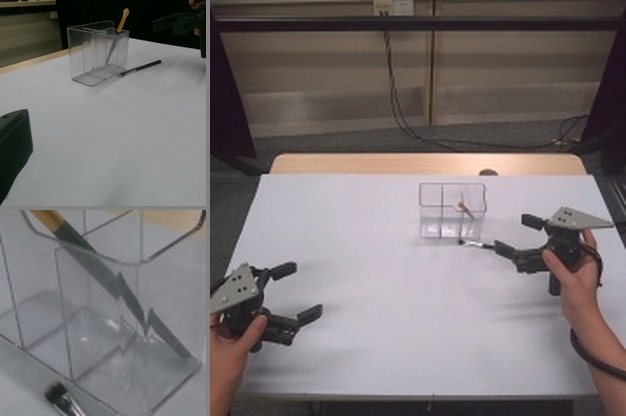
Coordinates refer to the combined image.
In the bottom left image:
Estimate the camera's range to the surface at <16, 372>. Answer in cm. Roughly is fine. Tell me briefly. The surface at <16, 372> sits about 23 cm away.
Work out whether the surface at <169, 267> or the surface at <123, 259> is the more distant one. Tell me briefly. The more distant is the surface at <123, 259>.
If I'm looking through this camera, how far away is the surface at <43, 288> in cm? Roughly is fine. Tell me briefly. I'd say 20 cm.
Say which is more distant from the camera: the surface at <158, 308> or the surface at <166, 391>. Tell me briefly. The surface at <166, 391> lies farther out.
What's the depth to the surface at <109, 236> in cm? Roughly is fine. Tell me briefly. That's 20 cm.
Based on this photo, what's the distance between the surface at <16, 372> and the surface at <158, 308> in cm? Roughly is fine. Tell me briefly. I'd say 10 cm.
